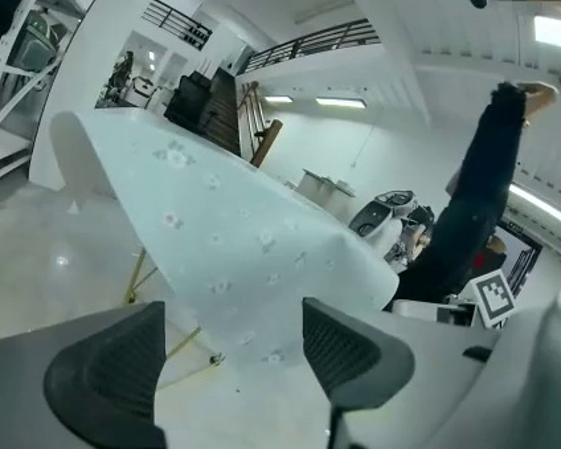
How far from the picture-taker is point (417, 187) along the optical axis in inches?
112.42

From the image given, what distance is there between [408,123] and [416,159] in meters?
0.716

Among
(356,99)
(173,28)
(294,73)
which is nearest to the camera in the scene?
(356,99)

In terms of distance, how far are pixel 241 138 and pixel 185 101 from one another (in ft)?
6.976

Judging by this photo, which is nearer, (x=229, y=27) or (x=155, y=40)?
(x=155, y=40)

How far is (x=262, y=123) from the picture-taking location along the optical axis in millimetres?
3868

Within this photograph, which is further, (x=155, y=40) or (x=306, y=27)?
(x=306, y=27)

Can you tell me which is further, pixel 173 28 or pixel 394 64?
pixel 173 28

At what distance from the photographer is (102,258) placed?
2.275ft

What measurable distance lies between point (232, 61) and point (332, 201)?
7.379m

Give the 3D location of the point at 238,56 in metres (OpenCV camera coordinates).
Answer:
(-1.394, -6.817, 6.468)

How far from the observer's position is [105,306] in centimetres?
56.8

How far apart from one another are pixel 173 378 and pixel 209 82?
10.584ft

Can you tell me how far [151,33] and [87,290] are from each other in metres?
7.511

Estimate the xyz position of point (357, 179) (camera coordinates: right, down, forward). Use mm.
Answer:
(1420, -795, 3595)

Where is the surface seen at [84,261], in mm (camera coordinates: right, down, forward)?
(-847, 185, 621)

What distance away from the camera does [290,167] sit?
4.831 metres

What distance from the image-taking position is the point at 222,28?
17.951 ft

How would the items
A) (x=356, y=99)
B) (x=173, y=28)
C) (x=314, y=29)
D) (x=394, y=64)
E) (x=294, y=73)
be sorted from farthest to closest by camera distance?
(x=314, y=29) > (x=173, y=28) > (x=294, y=73) > (x=356, y=99) > (x=394, y=64)

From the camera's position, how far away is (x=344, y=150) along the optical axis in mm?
3907

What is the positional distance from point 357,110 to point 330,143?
921 millimetres

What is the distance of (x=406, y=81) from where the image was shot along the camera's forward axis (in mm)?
2326

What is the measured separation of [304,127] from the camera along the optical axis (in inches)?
189.26
